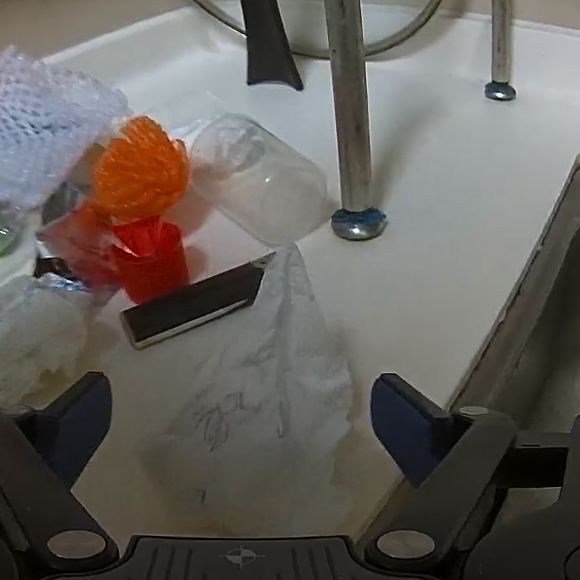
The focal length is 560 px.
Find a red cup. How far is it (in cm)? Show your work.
Location: (151, 259)
Edges: (112, 268), (185, 250)
Apparent size = sqrt((185 - 112)^2 + (268 - 250)^2) = 75 px
Physical size ≈ 3.5 cm
Depth = focal length * physical size / apparent size = 560 * 3.5 / 75 = 26.1 cm
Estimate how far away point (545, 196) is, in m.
0.300
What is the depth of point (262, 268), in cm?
26.5
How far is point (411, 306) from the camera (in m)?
0.242
